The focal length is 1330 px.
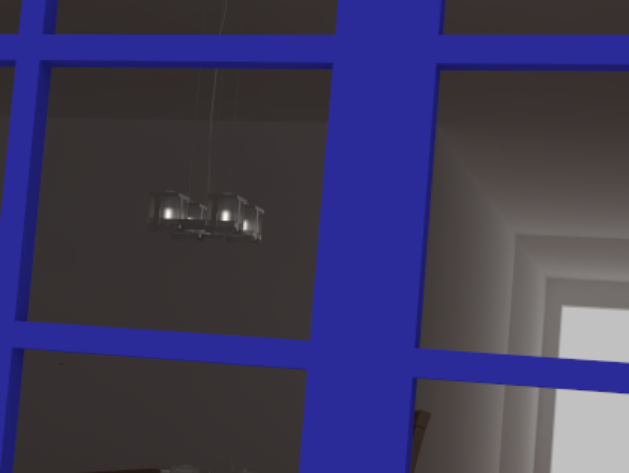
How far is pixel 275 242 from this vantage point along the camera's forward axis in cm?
684

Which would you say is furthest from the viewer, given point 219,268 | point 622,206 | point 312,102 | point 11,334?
point 622,206

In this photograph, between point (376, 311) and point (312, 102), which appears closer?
point (376, 311)

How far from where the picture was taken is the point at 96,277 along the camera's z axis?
7.06m

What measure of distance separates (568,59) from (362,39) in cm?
22

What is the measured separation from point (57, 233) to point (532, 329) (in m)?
5.86

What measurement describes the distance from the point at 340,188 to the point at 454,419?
644 centimetres

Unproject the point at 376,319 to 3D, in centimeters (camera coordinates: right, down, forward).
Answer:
(7, 9, 142)

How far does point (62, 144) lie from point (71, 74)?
1036 millimetres

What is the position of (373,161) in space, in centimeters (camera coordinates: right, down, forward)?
(6, -8, 144)

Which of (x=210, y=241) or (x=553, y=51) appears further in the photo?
(x=210, y=241)

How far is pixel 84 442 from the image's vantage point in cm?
694

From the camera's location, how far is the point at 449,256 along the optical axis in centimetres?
728

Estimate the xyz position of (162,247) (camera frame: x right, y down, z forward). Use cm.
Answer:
(-80, 6, 699)

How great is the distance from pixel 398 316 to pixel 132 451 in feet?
18.5

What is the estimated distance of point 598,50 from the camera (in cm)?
140

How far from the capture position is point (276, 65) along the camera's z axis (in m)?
1.50

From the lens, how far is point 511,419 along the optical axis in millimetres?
10659

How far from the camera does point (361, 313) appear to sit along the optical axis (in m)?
1.42

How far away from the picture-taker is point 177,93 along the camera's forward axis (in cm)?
648

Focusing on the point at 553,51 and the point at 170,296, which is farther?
the point at 170,296

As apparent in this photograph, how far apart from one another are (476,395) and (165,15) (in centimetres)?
424

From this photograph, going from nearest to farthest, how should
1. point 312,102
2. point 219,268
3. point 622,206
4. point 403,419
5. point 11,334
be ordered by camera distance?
point 403,419 → point 11,334 → point 312,102 → point 219,268 → point 622,206
